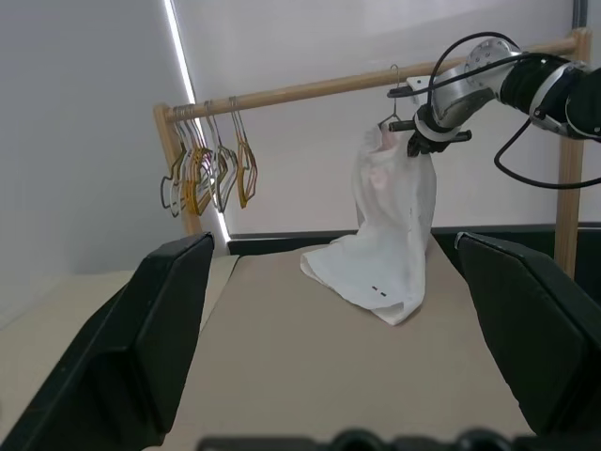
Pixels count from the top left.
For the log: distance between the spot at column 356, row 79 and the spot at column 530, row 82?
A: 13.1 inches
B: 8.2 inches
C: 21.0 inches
A: 13.1 inches
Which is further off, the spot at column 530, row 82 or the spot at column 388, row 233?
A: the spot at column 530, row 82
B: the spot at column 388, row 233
B: the spot at column 388, row 233
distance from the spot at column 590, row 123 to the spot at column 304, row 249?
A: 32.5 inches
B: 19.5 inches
B: 19.5 inches
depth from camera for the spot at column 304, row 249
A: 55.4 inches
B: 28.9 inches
B: 28.9 inches
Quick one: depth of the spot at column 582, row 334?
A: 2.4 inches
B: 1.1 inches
A: 2.4 inches
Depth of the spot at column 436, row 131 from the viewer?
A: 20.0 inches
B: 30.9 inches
A: 20.0 inches
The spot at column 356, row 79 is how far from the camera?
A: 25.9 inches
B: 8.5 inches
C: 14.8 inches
A: 25.9 inches
